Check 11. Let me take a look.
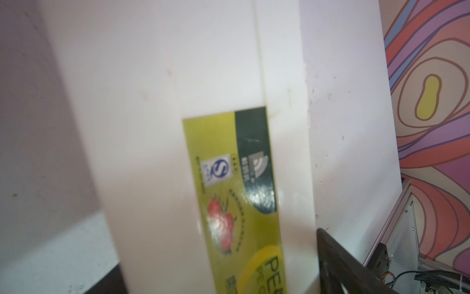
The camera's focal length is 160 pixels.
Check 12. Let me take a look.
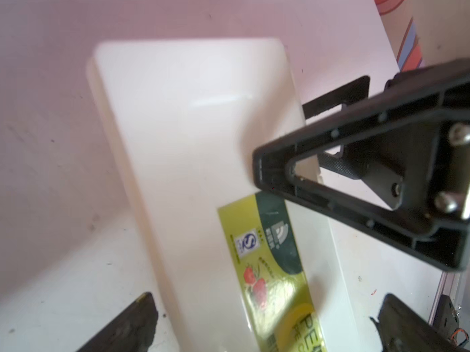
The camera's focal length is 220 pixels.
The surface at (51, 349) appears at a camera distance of 12.9 centimetres.
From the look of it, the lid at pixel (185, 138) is 8.4 centimetres from the camera.
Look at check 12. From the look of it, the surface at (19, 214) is 13.0 centimetres from the camera.
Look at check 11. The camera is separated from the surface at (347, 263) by 6.6 centimetres.
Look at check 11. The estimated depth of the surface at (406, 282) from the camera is 45.8 centimetres.
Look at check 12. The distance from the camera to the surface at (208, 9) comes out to 19.8 centimetres.
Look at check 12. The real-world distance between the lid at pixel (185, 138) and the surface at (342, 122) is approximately 5.8 centimetres.
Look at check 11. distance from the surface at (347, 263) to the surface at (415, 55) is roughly 48.2 centimetres
